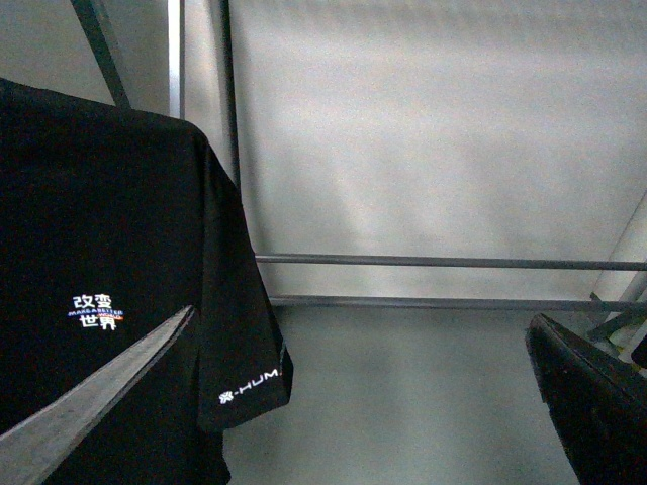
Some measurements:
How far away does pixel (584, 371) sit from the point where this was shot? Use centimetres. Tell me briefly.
Pixel (584, 371) appears at a camera distance of 7.9 cm.
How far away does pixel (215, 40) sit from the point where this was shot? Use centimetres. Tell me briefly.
Pixel (215, 40) appears at a camera distance of 125.8 cm.
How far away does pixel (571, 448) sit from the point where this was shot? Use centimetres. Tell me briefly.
Pixel (571, 448) appears at a camera distance of 8.3 cm.
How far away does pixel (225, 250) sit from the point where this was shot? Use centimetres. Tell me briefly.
Pixel (225, 250) appears at a camera distance of 38.0 cm.
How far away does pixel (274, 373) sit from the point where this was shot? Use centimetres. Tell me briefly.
Pixel (274, 373) appears at a camera distance of 43.4 cm.
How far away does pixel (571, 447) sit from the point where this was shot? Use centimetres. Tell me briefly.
Pixel (571, 447) appears at a camera distance of 8.3 cm.
